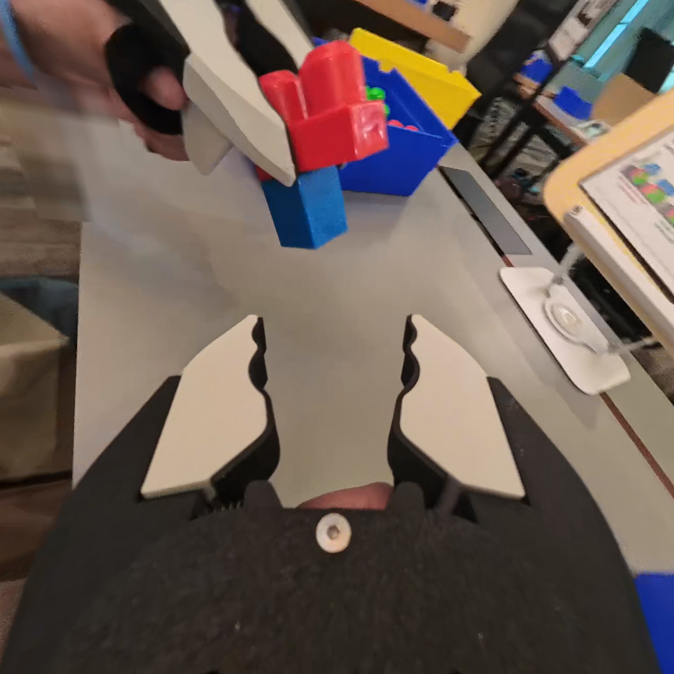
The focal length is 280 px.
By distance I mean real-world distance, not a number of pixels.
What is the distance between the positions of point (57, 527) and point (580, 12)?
59.26 inches

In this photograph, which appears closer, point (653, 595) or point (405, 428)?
point (405, 428)

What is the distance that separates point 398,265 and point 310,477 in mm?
288

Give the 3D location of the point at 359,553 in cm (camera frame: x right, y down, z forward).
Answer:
(0.4, 3.6, 4.7)

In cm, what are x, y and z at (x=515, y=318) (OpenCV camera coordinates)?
(27.0, -2.8, 42.7)

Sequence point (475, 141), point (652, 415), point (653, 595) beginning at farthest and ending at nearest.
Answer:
point (475, 141)
point (652, 415)
point (653, 595)

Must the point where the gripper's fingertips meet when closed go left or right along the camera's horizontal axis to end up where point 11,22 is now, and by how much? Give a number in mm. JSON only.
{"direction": "left", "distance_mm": 167}

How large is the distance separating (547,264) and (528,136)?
261.2 centimetres

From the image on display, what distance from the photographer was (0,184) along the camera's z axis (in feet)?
3.305

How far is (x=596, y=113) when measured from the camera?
1914 mm

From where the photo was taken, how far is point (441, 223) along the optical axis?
49.1cm

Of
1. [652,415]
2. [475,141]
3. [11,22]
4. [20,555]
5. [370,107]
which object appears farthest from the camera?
[475,141]

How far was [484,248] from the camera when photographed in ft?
1.644

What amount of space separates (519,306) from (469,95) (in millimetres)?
508

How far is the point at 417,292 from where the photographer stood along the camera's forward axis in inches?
14.74

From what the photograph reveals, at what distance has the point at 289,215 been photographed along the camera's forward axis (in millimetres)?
158

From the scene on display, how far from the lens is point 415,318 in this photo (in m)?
0.119

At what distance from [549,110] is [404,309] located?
264.4 centimetres

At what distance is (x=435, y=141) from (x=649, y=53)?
2.328 meters

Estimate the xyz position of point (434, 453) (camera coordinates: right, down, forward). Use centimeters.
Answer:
(2.3, 2.7, 6.7)

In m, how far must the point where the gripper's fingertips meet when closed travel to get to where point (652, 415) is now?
0.570

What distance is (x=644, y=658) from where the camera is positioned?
40mm

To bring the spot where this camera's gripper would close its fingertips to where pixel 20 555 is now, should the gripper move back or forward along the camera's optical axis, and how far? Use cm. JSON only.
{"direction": "forward", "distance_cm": 4.1}

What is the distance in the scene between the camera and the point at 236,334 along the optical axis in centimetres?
10.8

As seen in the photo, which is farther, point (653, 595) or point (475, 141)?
point (475, 141)

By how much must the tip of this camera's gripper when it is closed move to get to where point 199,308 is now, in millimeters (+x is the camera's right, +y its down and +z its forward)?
(-123, -16, 109)
